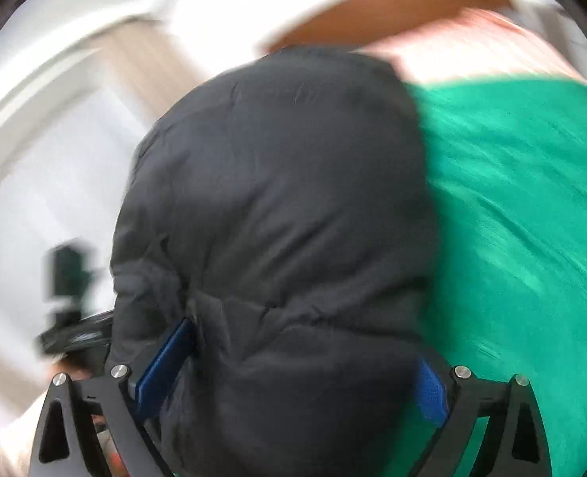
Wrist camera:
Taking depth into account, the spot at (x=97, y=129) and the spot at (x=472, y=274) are 3.0 meters apart.
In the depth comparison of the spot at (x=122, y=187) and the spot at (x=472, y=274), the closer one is the spot at (x=472, y=274).
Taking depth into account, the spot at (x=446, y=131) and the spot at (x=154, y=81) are 2.3 meters apart.
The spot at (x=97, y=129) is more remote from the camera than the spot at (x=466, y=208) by 1.6 meters.
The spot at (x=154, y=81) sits 1.6 meters from the camera.
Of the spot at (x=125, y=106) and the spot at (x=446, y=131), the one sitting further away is the spot at (x=125, y=106).
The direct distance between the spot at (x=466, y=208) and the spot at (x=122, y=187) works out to 2.8 meters.
